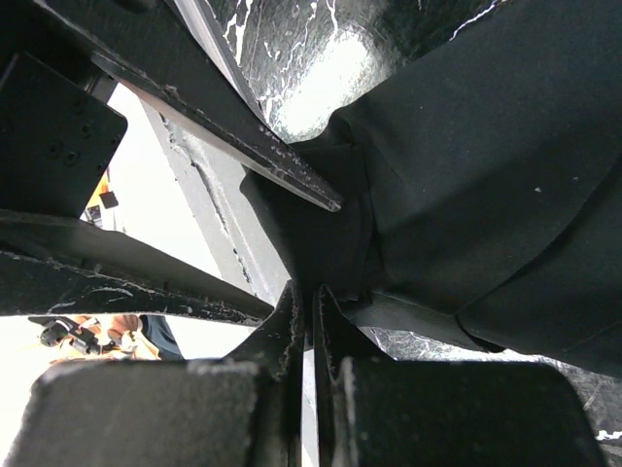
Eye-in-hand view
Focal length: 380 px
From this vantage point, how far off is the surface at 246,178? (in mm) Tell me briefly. The surface at 246,178 lies at roughly 132mm from the camera.
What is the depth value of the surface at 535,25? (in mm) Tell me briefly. The z-distance from the camera to the surface at 535,25 is 83mm.
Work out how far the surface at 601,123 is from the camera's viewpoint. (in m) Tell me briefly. The depth of the surface at 601,123 is 0.080m.
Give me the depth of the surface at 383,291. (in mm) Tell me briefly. The range from the camera to the surface at 383,291 is 142mm.
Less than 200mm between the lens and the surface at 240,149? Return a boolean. true
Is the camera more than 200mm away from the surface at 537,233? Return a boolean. false
